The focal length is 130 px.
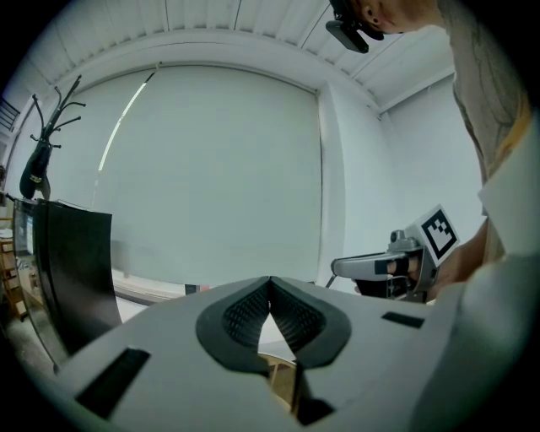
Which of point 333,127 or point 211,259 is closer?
point 211,259

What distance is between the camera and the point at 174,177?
65.9cm

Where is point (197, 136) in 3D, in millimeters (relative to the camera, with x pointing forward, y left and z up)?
(708, 496, 541)

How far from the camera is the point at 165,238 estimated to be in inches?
24.72

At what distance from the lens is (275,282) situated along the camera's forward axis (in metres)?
0.098

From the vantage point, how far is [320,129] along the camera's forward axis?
3.401 feet

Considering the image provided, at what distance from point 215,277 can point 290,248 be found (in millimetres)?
525

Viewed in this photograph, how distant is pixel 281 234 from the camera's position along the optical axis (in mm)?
849

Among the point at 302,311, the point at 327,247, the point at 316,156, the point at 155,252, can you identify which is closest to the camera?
the point at 302,311

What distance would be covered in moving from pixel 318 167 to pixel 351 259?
0.993 metres

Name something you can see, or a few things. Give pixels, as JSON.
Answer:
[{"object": "large pale window blind", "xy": [211, 177]}]

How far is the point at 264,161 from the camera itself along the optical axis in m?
0.844

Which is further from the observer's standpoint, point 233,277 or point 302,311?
point 233,277

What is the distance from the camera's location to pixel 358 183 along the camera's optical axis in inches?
33.33

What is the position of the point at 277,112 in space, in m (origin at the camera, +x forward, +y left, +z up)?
(0.906, -0.058, 0.880)

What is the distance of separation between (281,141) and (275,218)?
23.45 inches

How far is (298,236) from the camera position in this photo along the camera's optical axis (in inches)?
34.91

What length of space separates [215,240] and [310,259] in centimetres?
67.9
